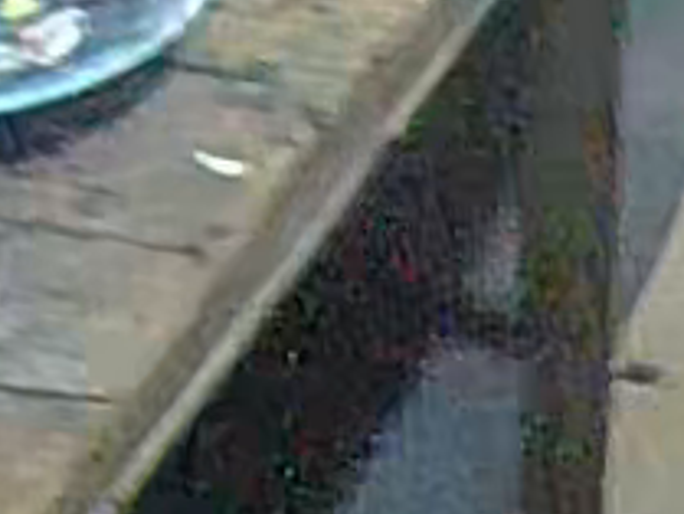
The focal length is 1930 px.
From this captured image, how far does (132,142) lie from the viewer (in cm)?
74.6

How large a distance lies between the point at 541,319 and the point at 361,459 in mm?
260

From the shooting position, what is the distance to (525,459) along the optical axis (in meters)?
1.66

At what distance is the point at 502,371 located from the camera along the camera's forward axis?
64.70 inches

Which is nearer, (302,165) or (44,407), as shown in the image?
(44,407)

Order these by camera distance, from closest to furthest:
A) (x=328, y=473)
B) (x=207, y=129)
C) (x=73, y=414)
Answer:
1. (x=73, y=414)
2. (x=207, y=129)
3. (x=328, y=473)

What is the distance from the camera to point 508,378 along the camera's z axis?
1.65 metres

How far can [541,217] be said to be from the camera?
1.74 metres

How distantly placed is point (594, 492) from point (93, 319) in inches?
41.76

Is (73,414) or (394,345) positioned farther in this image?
(394,345)

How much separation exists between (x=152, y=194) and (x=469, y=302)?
951mm

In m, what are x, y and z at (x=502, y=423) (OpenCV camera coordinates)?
(0.135, 0.141, 1.624)

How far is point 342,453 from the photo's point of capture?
1.59m

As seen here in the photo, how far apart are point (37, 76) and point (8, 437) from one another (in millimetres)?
200

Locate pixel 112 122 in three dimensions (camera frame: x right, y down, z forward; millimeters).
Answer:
(-88, -52, 751)

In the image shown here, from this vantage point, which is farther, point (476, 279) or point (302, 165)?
point (476, 279)

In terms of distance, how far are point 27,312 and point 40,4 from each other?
0.20 metres

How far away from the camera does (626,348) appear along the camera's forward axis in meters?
1.92

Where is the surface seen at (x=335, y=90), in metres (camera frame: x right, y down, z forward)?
(-0.003, -0.069, 0.800)

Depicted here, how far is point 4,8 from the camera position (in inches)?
32.72

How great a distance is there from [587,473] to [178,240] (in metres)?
1.02

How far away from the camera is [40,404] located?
2.105ft

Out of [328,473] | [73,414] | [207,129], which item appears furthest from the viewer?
[328,473]
